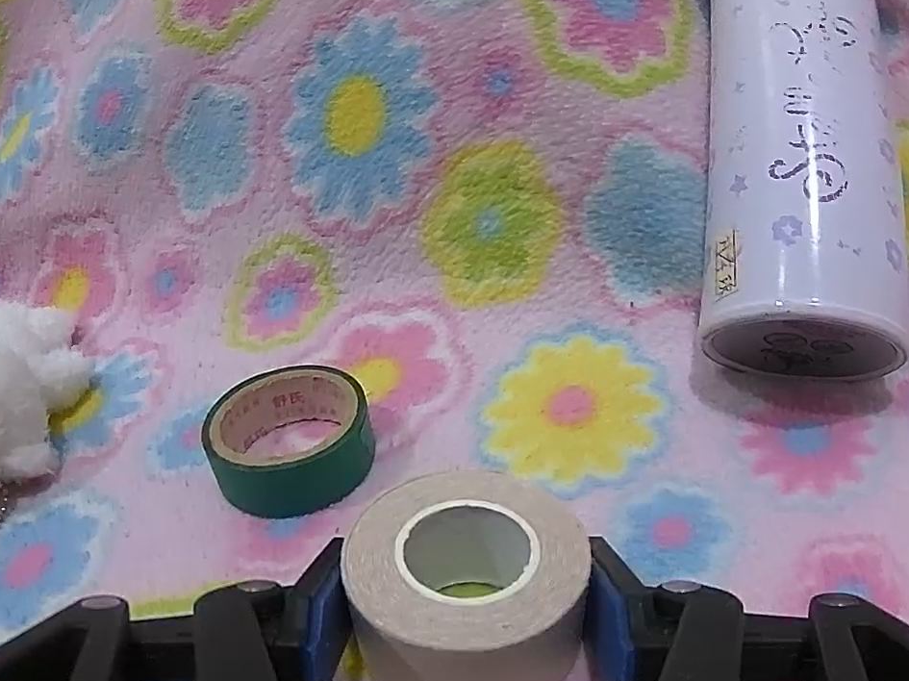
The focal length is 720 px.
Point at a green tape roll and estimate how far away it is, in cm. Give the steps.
Location: (295, 485)
Endpoints: (210, 463), (368, 421)
Size in the image = sqrt((368 - 210)^2 + (463 - 421)^2) = 163 px
True size: about 4.4 cm
Distance = focal length * true size / size in the image = 720 * 4.4 / 163 = 19.4 cm
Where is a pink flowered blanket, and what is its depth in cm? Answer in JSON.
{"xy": [285, 55], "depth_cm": 25.5}
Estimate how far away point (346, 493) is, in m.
0.191
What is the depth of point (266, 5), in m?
0.252
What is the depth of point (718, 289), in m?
0.190
